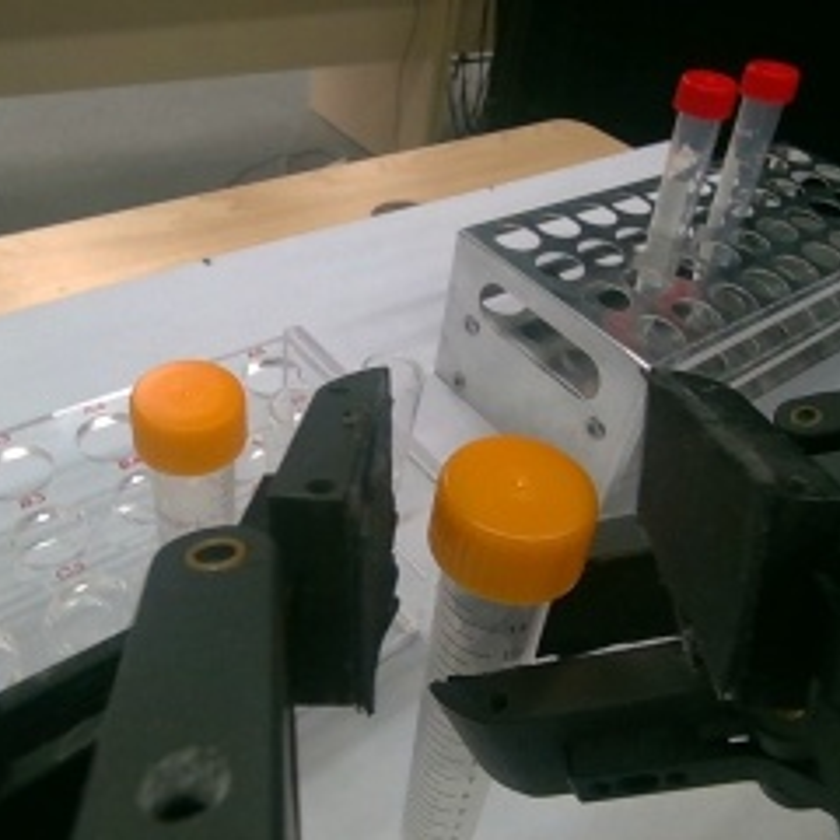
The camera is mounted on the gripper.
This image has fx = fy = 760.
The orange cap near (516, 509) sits 9.5 cm from the camera.
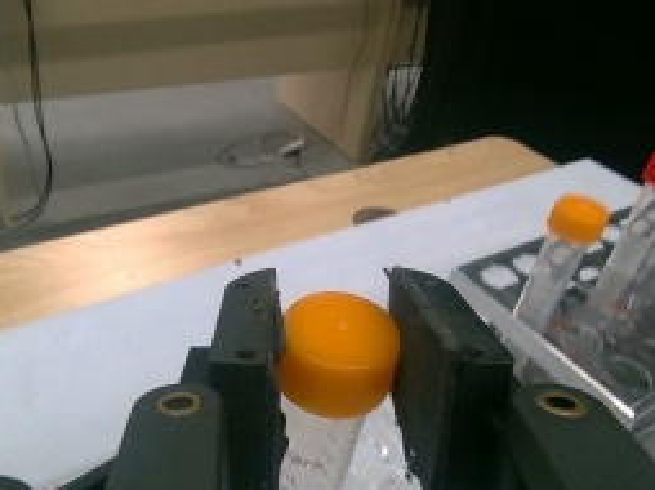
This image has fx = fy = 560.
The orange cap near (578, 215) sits 22.0 cm from the camera.
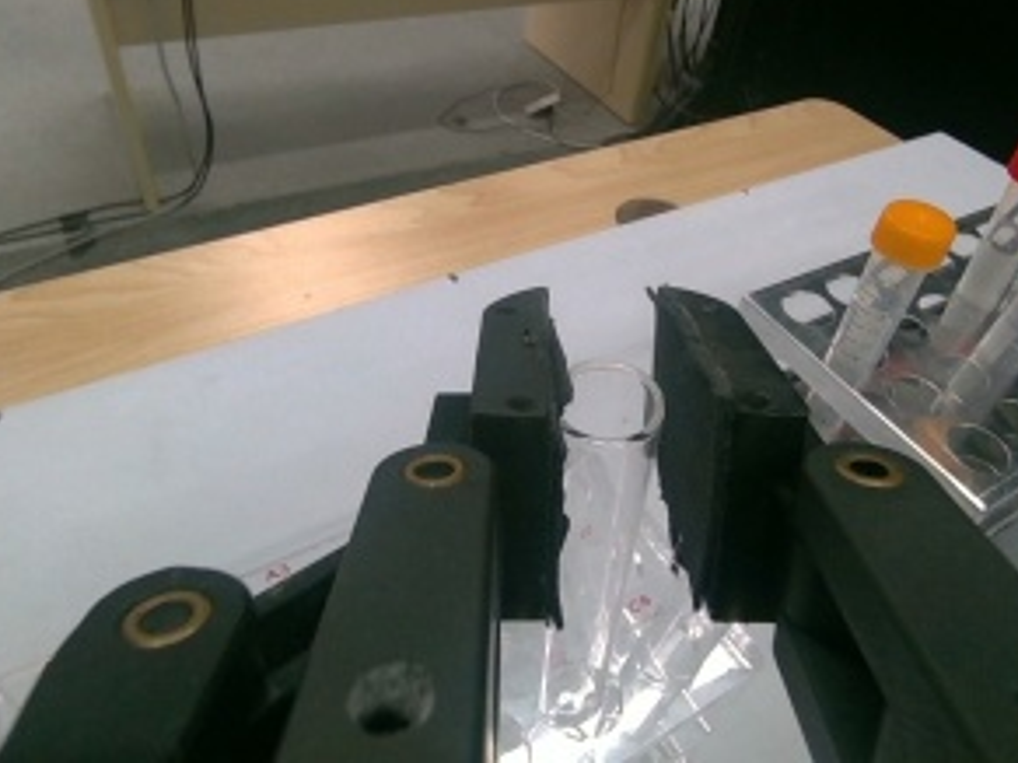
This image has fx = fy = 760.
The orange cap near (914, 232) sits 21.4 cm from the camera.
